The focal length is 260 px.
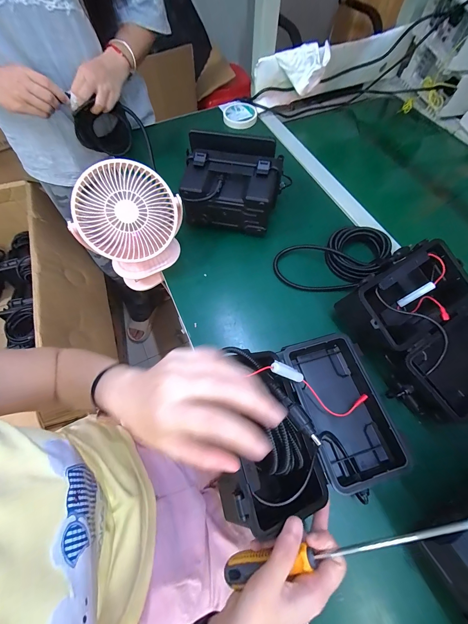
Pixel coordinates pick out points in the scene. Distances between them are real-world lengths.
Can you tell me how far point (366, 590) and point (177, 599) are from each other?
254 mm

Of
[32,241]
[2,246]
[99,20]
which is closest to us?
[99,20]

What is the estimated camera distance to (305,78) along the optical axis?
642mm

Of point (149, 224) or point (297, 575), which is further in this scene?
point (149, 224)

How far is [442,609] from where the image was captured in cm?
28.1

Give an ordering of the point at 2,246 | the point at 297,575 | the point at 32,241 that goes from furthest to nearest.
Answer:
the point at 2,246 → the point at 32,241 → the point at 297,575

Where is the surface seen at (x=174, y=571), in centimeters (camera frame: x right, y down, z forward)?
(-8.4, 36.4, 35.9)

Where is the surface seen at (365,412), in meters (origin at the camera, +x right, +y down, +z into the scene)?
(0.177, 0.136, 0.345)

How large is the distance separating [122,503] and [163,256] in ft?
1.274

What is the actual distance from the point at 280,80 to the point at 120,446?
2.908 feet

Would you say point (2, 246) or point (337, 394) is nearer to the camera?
point (337, 394)

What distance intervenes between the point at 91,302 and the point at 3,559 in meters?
0.711

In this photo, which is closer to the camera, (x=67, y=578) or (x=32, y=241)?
(x=67, y=578)

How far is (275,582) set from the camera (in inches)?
8.56

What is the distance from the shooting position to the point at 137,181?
1.306 feet

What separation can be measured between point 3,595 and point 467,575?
382 mm

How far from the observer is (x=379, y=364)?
397 mm

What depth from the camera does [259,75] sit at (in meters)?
0.630

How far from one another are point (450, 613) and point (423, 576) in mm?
32

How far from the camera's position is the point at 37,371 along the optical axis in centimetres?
32.1

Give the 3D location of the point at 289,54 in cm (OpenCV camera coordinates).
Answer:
(13.4, -62.0, 61.6)

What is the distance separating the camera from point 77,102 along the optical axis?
505mm

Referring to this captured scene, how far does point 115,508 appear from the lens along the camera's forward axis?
33.5 cm
